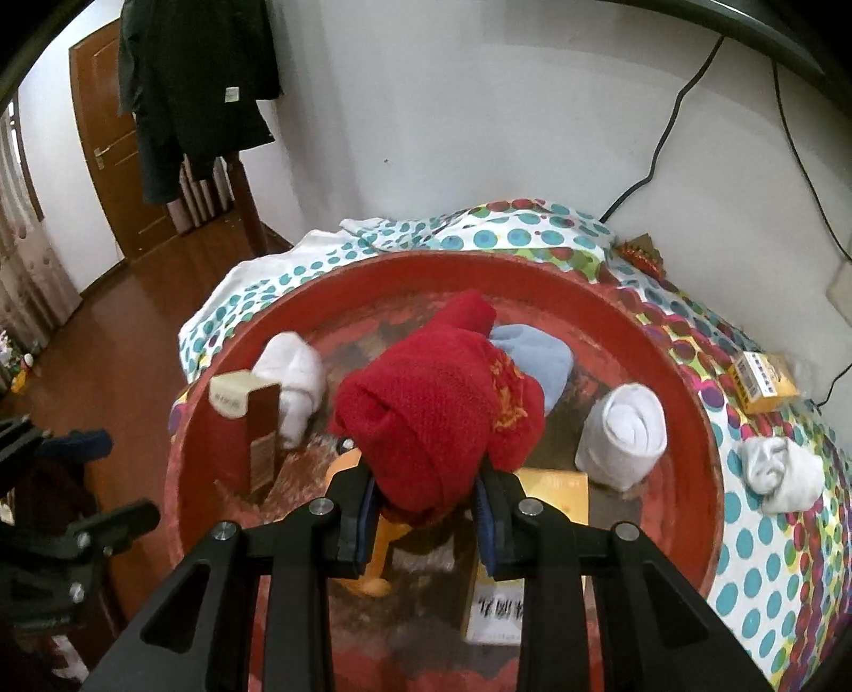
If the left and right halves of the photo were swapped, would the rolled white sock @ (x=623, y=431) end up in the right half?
no
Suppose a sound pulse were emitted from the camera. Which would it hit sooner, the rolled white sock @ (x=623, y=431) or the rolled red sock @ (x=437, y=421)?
the rolled red sock
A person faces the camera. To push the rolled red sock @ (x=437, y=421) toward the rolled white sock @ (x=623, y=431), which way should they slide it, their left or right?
left
